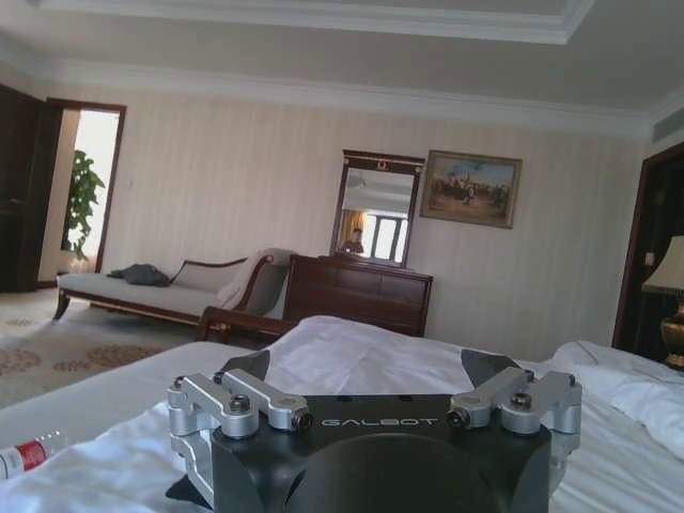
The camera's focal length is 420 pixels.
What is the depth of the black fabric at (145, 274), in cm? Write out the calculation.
Real size ≈ 51.9 cm
Opposite edges: (111, 272), (168, 276)
Size in pixels = √((168 - 111)² + (276 - 272)²) = 57 px
Distance = focal length × real size / size in pixels = 420 × 51.9 / 57 = 382.4 cm
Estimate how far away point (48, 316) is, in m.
3.524
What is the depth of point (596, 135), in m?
3.479
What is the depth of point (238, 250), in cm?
397.7
